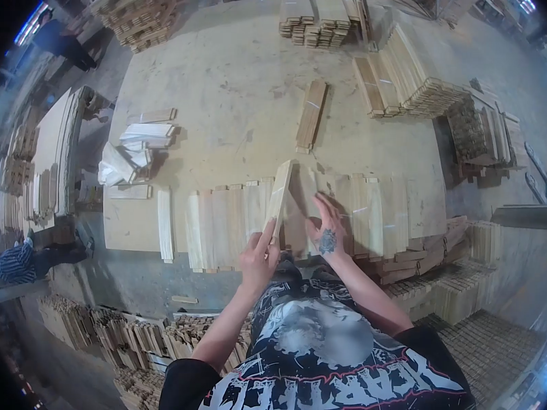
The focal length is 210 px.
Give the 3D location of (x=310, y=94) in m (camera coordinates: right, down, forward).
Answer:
(0.107, -0.337, 0.569)

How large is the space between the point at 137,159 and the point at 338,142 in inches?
24.14

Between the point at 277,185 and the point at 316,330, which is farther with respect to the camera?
the point at 277,185

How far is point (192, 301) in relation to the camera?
142.5cm

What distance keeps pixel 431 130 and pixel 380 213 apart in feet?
1.221

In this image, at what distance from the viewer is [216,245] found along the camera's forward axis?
22.73 inches

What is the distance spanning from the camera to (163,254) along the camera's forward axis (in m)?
0.586

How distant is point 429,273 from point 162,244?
5.265 feet

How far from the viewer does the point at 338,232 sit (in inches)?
18.80

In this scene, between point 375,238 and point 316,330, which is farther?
point 375,238

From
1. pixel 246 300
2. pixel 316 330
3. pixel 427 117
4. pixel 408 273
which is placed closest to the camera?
pixel 316 330

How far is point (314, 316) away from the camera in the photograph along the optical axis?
33.6 centimetres

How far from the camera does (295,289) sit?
0.541m

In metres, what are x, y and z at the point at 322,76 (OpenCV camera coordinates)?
(0.153, -0.418, 0.578)

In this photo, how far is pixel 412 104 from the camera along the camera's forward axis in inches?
17.92

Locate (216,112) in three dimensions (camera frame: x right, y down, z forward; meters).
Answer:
(-0.183, -0.291, 0.598)

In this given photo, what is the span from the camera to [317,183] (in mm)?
566

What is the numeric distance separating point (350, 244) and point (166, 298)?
1.554 m

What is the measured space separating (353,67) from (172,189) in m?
0.718

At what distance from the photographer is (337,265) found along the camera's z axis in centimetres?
44.7

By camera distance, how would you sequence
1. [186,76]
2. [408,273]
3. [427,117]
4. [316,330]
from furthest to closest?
[408,273], [186,76], [427,117], [316,330]

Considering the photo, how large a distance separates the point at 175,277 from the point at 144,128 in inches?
47.54

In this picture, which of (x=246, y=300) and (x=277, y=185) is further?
(x=277, y=185)
